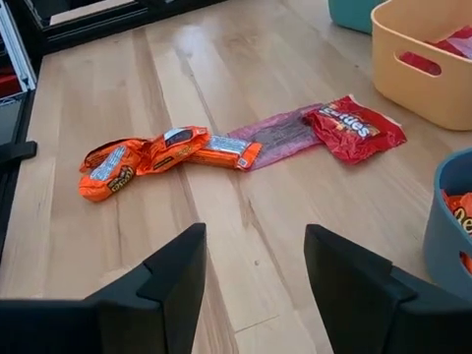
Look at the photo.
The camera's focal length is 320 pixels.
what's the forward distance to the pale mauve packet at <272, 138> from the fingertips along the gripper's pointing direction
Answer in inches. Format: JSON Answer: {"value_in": 8.9}
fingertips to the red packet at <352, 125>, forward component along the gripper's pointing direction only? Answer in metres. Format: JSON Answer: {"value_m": 0.210}
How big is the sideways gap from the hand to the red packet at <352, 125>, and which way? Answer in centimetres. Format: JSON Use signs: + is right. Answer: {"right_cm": 10.9}
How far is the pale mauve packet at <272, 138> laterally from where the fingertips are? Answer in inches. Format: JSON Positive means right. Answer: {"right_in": 1.4}
